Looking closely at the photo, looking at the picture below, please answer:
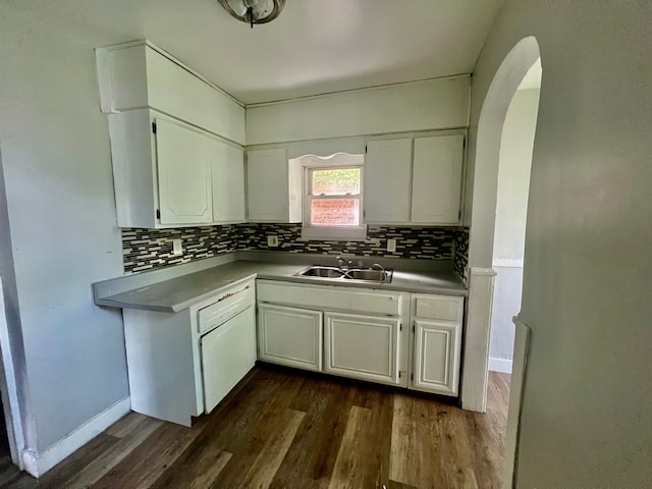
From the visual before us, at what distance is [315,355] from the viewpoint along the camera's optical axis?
85.8 inches

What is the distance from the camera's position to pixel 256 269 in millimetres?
2420

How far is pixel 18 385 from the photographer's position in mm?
1414

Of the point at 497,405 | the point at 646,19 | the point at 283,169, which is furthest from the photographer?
the point at 283,169

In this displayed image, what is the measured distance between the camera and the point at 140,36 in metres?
1.50

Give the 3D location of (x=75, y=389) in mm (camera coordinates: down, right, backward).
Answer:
(841, -1448, -1564)

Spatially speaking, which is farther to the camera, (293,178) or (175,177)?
(293,178)

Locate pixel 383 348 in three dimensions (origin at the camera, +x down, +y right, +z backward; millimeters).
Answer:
(781, 430, -2020)

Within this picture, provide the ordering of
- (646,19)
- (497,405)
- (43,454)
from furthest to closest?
(497,405) > (43,454) > (646,19)

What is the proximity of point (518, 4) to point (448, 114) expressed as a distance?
91 centimetres

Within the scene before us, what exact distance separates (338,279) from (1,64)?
6.94ft

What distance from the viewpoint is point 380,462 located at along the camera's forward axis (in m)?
1.50

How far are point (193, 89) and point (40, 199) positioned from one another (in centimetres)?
112

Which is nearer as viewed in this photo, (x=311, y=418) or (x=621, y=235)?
(x=621, y=235)

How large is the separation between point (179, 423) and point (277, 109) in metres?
2.48

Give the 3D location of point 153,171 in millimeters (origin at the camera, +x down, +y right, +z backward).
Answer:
(-448, -1063, -1663)

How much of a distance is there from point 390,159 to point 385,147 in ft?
0.35

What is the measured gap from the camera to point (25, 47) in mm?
1319

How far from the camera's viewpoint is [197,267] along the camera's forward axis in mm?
2352

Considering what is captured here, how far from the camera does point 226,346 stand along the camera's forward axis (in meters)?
1.93

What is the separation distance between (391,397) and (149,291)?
186cm

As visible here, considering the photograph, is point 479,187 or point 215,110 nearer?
point 479,187

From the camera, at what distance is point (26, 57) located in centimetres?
132
